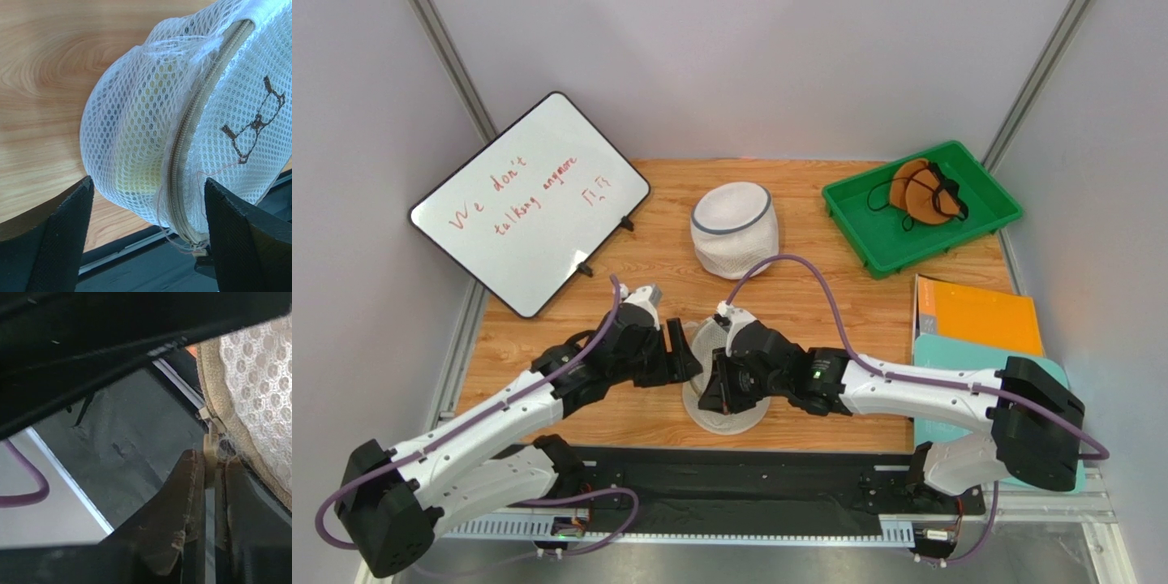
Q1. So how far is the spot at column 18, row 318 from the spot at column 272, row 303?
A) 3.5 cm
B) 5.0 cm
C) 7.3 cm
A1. B

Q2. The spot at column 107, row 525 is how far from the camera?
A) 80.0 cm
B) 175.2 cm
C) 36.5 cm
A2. C

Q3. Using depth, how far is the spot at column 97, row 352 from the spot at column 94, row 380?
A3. 0.6 cm

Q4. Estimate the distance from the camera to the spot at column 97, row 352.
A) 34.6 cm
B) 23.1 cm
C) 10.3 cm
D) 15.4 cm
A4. C

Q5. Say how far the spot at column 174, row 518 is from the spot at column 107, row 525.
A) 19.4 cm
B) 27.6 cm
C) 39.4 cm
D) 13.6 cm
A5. B

